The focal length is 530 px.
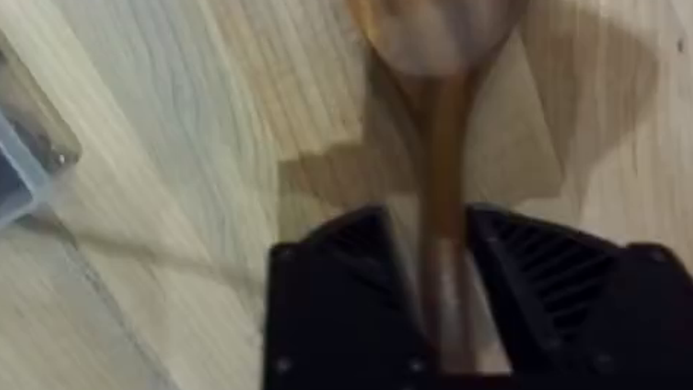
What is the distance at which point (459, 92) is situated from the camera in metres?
0.18

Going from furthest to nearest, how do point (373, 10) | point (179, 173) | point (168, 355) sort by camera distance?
point (168, 355) > point (179, 173) > point (373, 10)

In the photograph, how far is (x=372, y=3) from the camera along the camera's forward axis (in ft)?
0.56

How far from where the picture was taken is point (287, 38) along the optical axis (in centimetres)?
18.3

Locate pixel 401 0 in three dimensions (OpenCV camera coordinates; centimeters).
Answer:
(1.7, -6.2, 17.1)

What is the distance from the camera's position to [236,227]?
0.681 feet

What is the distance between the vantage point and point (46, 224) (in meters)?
0.20

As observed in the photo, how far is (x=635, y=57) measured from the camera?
0.20 metres

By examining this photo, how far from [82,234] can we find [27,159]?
5.3 cm

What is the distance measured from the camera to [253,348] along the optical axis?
0.751ft

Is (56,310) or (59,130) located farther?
(56,310)

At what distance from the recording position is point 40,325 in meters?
0.22

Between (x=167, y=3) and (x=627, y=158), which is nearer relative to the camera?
(x=167, y=3)

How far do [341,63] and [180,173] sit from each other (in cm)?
7.3

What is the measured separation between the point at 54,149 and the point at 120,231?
0.130 ft

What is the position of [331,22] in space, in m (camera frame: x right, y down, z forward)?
(-0.005, -0.059, 0.183)

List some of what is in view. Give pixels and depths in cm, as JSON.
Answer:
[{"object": "wooden spoon", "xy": [440, 95], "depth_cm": 18.5}]

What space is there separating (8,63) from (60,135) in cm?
2.9
